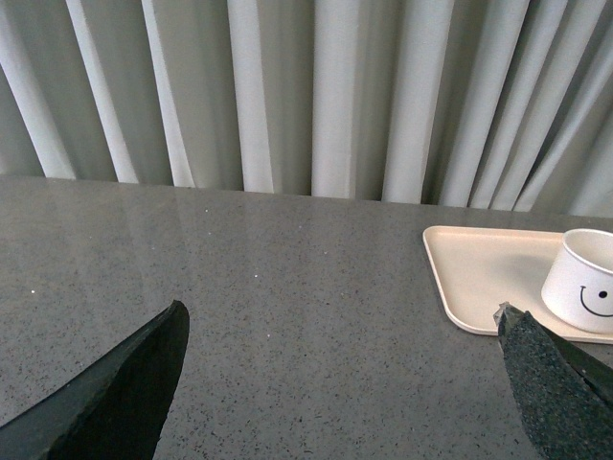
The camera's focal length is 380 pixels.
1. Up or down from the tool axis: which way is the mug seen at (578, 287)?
Down
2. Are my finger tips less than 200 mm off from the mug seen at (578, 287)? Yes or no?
No
